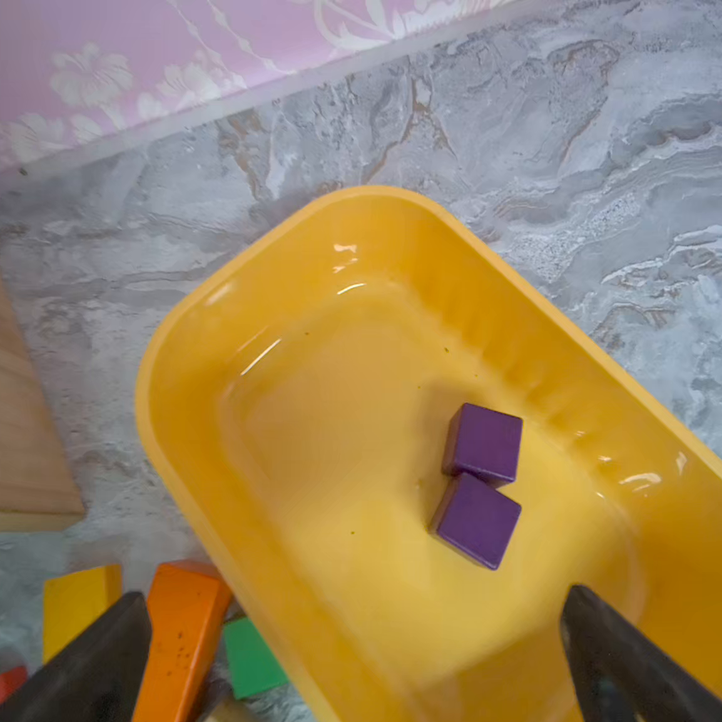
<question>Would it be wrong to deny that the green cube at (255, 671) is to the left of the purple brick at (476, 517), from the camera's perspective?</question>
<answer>Yes</answer>
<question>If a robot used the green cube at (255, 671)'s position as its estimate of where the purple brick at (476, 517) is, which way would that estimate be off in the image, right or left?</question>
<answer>Left</answer>
